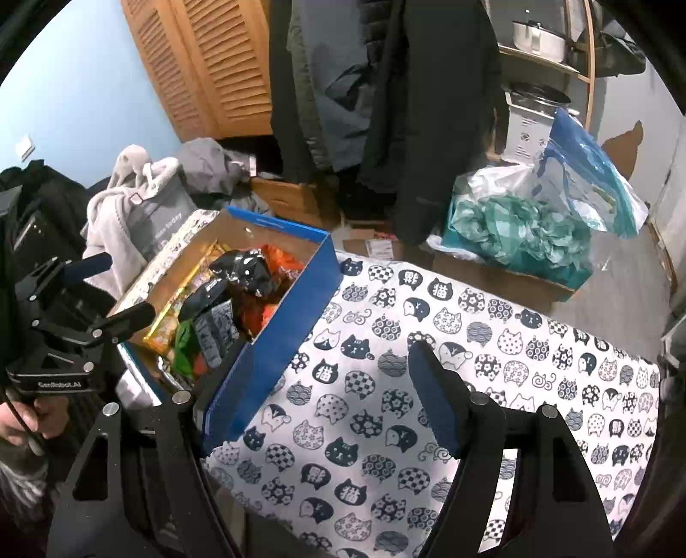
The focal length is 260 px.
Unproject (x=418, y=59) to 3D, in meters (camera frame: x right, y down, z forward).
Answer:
(0.139, -0.350, 0.301)

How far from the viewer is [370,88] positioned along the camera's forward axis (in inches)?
19.11

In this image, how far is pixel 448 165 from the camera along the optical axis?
39.5cm

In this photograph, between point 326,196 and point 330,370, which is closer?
point 330,370

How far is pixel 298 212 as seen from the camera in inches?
39.08

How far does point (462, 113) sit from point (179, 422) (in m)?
0.488

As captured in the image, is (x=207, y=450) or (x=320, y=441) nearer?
(x=207, y=450)

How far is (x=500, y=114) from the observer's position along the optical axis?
1.552 feet

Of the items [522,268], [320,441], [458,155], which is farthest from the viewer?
[522,268]

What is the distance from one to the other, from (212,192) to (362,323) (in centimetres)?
79.3

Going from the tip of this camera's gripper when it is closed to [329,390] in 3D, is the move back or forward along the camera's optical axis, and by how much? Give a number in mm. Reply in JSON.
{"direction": "forward", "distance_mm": 190}

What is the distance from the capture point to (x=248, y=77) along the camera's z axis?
23.05 inches

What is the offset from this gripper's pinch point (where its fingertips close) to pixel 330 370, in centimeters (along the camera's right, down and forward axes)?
(-0.4, 8.6, 20.7)

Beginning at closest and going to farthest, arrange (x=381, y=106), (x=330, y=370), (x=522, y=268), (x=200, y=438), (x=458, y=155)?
(x=200, y=438) < (x=330, y=370) < (x=458, y=155) < (x=522, y=268) < (x=381, y=106)

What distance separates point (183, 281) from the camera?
39.8 centimetres

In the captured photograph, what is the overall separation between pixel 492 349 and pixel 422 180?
0.300 m

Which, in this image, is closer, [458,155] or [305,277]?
[305,277]

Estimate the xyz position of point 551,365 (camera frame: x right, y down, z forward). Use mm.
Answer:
(319, 127, 271)

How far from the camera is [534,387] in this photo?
0.877 feet

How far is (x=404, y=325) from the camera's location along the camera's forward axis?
35.9 centimetres

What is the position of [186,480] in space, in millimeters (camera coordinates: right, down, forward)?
(-38, 53, 45)

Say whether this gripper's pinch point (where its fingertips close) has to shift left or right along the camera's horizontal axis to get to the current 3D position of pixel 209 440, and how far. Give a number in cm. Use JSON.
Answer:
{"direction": "left", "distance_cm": 4.0}

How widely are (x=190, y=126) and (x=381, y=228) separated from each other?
92.6 cm

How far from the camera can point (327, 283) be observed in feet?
1.272

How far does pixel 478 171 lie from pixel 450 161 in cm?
14.4

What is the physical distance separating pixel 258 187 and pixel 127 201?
1.976 feet

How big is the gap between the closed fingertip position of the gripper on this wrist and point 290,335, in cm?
22.2
